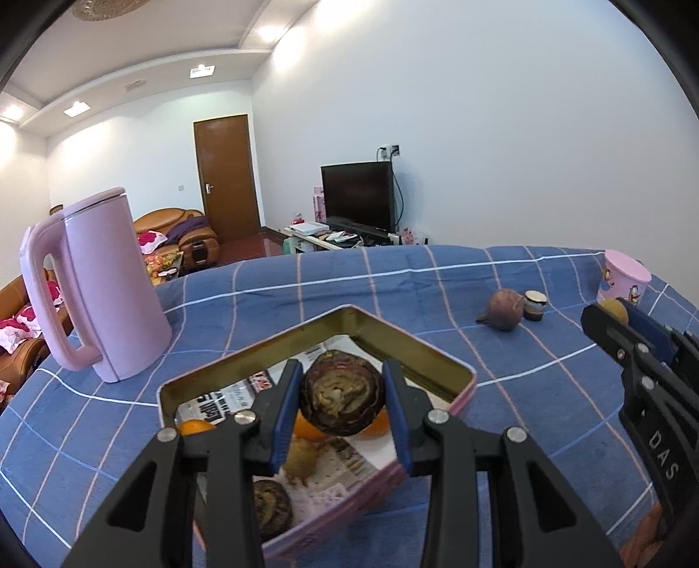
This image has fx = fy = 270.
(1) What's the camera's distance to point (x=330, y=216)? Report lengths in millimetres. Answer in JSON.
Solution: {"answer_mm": 2058}
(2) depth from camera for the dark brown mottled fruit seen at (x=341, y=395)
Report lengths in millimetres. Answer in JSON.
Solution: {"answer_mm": 99}
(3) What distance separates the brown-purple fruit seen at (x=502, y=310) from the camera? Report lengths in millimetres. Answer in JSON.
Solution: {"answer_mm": 262}
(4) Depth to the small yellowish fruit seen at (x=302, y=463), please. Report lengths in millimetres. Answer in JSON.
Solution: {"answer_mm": 146}
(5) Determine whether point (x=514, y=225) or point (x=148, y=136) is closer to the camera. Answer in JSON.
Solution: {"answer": "point (x=514, y=225)"}
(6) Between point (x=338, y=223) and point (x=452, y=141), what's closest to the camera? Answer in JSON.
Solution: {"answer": "point (x=452, y=141)"}
